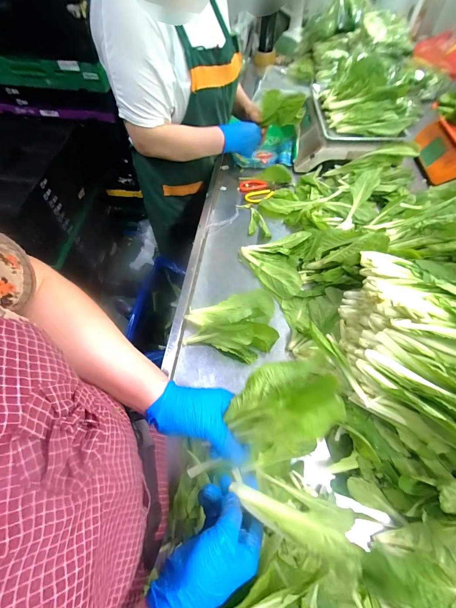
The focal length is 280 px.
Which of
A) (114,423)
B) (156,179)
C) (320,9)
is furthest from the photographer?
(320,9)

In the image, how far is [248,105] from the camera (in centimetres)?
82.8

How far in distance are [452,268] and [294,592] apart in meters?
0.545

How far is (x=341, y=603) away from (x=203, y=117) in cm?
101.8

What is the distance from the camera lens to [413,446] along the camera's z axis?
400mm

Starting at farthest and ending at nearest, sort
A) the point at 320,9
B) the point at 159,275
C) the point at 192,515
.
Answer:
the point at 320,9
the point at 159,275
the point at 192,515

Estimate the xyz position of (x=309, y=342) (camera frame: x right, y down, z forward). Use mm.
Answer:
(164, 77, 558)

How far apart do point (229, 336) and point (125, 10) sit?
25.90 inches

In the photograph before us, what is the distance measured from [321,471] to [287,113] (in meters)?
0.854

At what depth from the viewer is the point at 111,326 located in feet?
1.166

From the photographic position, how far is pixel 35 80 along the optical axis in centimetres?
100.2

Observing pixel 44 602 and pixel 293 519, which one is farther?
pixel 293 519

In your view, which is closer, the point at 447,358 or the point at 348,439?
the point at 447,358

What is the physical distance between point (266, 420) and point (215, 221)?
1.928ft

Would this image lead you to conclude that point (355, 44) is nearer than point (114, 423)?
No

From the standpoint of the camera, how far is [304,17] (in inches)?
52.79

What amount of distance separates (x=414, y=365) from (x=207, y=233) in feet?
1.788

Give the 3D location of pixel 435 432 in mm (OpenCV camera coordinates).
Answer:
(284, 177, 379)

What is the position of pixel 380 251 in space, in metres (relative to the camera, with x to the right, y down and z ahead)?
(0.305, -0.106, 0.554)

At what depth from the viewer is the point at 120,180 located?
1.375 m

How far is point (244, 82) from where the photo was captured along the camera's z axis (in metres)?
1.246

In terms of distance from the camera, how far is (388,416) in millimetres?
397

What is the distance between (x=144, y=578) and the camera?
1.104 feet
